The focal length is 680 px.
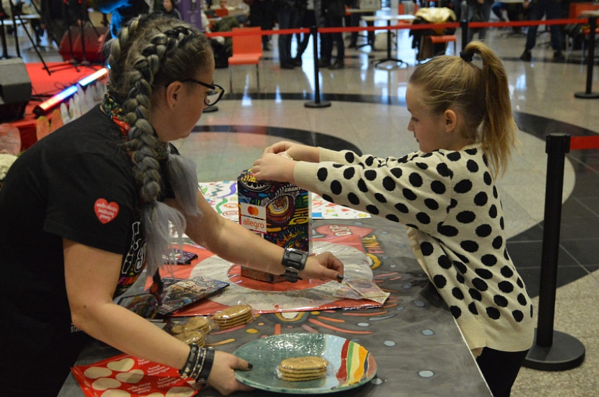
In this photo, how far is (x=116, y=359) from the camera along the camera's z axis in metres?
1.32

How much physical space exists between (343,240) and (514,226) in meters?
2.31

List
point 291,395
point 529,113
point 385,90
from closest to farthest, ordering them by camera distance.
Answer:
point 291,395 → point 529,113 → point 385,90

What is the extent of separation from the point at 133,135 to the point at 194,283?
0.53m

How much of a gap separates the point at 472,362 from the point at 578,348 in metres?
1.59

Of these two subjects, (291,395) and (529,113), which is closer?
(291,395)

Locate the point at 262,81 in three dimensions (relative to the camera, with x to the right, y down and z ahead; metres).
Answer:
(-0.54, -1.70, 9.88)

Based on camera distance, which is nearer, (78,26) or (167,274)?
(167,274)

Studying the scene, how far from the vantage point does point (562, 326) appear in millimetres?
2876

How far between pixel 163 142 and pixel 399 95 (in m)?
7.30

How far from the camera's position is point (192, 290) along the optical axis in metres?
1.63

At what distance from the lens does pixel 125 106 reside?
1.27 m

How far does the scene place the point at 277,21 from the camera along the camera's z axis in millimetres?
12533

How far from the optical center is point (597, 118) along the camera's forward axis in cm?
658

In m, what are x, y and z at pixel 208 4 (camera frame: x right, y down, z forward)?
(-1.81, -3.86, 13.54)

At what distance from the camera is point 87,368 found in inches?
50.6

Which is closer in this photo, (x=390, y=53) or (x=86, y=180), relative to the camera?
(x=86, y=180)

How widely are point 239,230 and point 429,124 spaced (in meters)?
0.52

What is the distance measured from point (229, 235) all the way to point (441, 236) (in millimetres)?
511

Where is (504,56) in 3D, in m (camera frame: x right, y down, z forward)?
(3.47, -2.41, 11.58)

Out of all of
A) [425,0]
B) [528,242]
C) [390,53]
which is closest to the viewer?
[528,242]

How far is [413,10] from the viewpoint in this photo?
45.1 feet

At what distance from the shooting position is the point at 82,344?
4.58ft
